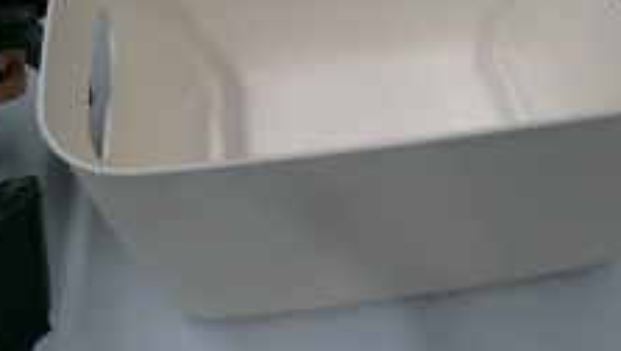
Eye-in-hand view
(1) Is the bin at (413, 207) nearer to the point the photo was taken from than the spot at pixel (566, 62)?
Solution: yes
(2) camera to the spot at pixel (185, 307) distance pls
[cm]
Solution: 28.9
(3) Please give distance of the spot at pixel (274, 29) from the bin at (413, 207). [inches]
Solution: 7.5
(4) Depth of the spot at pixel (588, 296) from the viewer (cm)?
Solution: 31.1
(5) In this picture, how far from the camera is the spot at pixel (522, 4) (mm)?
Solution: 368
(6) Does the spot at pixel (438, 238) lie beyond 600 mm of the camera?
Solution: no
